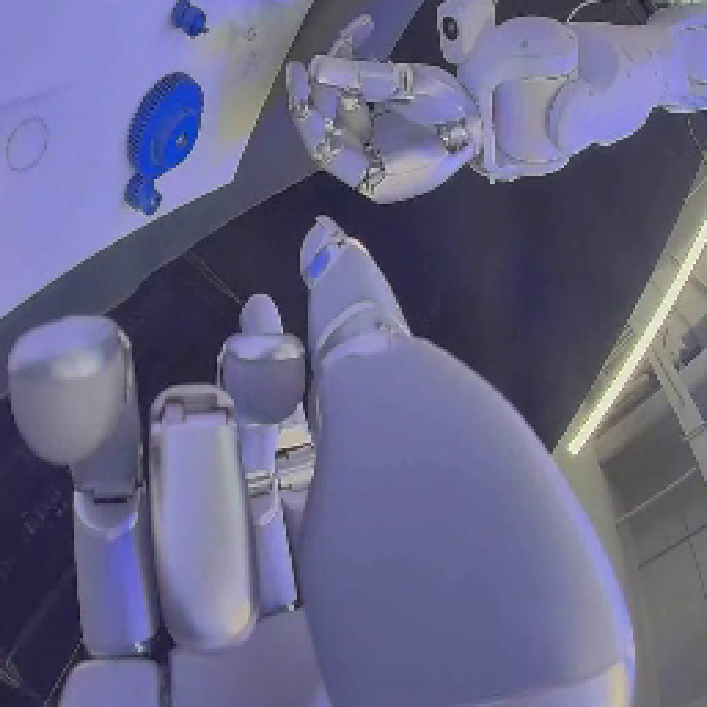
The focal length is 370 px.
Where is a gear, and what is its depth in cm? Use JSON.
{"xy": [160, 122], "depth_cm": 18.8}
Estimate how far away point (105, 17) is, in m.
0.116
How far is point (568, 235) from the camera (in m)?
1.068
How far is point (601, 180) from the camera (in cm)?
101.6
